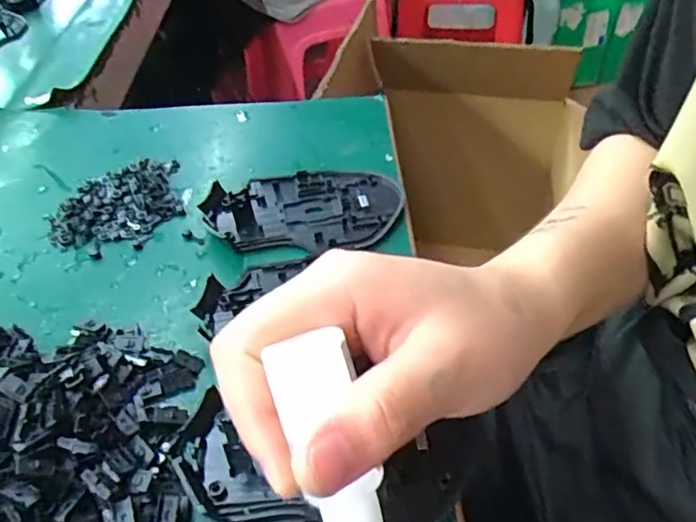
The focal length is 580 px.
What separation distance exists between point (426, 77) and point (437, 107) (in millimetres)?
97

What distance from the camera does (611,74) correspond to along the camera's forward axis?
1998mm

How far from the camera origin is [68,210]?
35.1cm

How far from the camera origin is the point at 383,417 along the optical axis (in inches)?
5.85

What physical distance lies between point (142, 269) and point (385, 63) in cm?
79.9

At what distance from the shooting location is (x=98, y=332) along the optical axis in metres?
0.282

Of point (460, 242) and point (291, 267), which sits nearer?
point (291, 267)

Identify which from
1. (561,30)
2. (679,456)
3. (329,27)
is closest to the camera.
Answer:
(679,456)

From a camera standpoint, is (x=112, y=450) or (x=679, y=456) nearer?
(x=112, y=450)

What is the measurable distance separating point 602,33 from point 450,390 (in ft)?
6.524

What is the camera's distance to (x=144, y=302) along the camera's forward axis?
0.986 ft

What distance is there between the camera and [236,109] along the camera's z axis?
0.440 metres

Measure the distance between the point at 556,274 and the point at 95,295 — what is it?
229 mm

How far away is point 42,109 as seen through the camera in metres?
0.444

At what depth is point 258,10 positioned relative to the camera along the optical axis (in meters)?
1.257

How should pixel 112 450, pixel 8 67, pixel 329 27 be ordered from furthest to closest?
pixel 329 27 → pixel 8 67 → pixel 112 450

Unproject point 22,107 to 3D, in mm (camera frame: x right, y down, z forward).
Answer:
(-252, -119, 451)

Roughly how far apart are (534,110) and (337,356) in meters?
1.297

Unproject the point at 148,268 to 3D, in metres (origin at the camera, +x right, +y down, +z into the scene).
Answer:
(-0.110, 0.004, 0.321)

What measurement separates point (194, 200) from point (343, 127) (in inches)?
4.90

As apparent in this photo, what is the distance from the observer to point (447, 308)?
0.181 metres

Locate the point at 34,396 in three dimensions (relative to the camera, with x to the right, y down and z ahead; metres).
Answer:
(-0.124, 0.054, 0.230)

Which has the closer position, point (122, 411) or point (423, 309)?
point (423, 309)
